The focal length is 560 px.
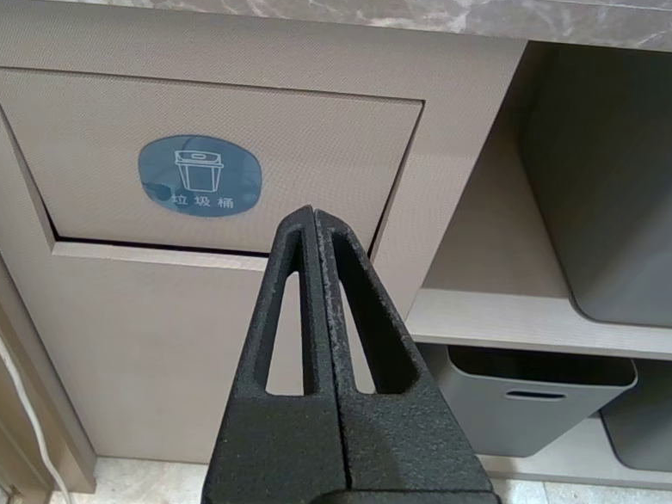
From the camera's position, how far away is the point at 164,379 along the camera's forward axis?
2.267 ft

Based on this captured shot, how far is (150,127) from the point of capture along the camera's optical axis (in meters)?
0.392

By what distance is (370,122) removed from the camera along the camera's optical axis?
0.398 m

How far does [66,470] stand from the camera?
2.636 ft

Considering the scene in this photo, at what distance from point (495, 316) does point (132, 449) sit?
0.604 m

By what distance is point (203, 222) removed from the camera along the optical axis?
48.9 cm

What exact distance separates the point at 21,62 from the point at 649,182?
1.797ft

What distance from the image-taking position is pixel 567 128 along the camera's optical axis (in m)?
0.728

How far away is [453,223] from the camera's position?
0.756m

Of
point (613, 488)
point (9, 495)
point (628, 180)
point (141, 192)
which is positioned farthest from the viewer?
point (613, 488)

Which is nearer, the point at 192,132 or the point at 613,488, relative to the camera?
the point at 192,132

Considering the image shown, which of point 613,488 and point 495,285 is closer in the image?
point 495,285

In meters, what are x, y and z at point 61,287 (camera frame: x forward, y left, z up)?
(0.534, 0.278, -0.036)

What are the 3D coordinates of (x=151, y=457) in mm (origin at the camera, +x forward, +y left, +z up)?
(902, 309, -343)

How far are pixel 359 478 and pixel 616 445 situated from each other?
1.097 m

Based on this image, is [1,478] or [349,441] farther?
[1,478]

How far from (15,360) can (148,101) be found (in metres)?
0.359

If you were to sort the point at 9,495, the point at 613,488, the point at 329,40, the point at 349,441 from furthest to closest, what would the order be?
the point at 613,488, the point at 9,495, the point at 329,40, the point at 349,441

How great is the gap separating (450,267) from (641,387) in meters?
0.463

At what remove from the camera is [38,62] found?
339mm

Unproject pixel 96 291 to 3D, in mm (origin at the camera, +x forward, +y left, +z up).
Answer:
(541, 243, -40)

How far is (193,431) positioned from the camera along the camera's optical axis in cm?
81.4

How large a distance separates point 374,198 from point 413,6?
189 mm
